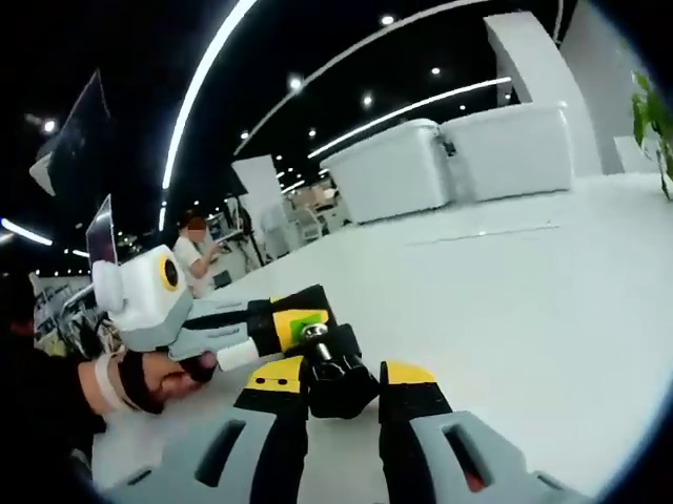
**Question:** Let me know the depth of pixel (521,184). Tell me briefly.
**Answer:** In camera coordinates, pixel (521,184) has a depth of 44 centimetres.

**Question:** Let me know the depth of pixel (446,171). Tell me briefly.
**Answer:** In camera coordinates, pixel (446,171) has a depth of 65 centimetres.

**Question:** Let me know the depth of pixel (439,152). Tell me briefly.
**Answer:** In camera coordinates, pixel (439,152) has a depth of 62 centimetres.

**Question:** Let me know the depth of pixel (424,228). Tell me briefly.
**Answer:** In camera coordinates, pixel (424,228) has a depth of 47 centimetres.

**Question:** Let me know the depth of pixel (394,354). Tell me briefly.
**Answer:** In camera coordinates, pixel (394,354) has a depth of 14 centimetres.

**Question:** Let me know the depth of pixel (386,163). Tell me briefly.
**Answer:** In camera coordinates, pixel (386,163) has a depth of 65 centimetres.

